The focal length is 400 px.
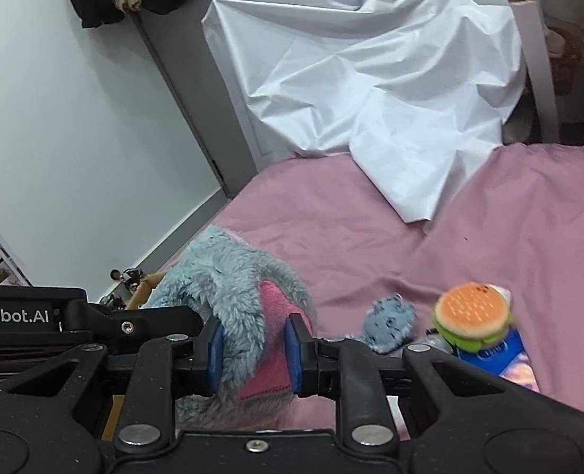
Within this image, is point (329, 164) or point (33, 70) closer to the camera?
point (329, 164)

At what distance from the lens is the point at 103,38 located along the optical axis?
130.9 cm

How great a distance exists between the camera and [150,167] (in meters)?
1.57

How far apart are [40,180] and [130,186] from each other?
1.266ft

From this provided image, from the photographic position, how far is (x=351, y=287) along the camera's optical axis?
1.366 feet

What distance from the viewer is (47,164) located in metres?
1.22

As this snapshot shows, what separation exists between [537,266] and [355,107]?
475mm

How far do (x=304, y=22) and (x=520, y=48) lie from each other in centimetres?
45.0

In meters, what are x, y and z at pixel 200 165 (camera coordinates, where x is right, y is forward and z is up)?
(-0.419, 1.765, 0.326)

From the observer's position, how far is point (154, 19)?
1358mm

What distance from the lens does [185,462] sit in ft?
0.17

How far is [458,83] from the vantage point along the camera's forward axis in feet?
1.96

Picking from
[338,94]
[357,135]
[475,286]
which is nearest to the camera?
[475,286]

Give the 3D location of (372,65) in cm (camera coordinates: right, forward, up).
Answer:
(16.5, 72.5, 33.8)

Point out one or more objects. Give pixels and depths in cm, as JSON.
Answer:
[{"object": "blue tissue pack", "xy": [506, 355], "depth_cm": 25.0}, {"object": "burger-shaped plush", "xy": [472, 312], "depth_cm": 26.2}, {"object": "small grey-blue plush", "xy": [389, 327], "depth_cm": 33.1}]

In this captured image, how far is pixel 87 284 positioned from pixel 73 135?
1.902ft

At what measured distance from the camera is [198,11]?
1.23m
